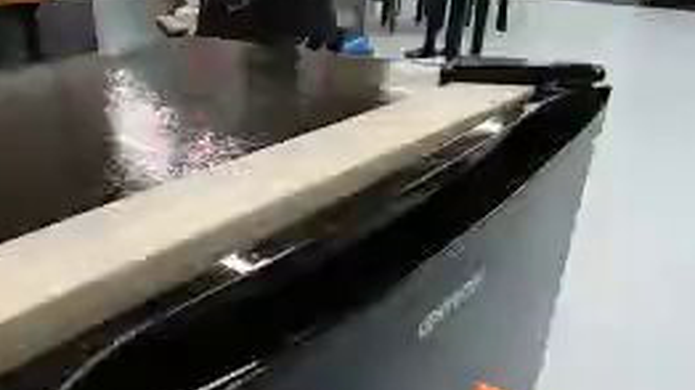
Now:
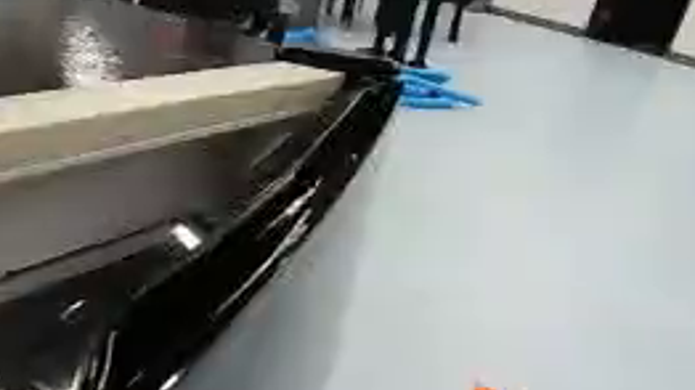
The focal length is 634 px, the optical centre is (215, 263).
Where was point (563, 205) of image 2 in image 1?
[664, 187]
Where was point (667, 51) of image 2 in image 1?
out of view
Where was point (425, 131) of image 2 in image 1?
hidden
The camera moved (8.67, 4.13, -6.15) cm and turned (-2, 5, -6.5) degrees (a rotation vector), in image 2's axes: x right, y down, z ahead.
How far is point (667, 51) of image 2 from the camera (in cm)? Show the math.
Same point in image 1: out of view, so can't triangulate
Depth by eye ≈ 629.2 cm
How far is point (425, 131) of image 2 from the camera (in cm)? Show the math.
Same point in image 1: hidden, so can't triangulate
Depth by eye ≈ 325.2 cm
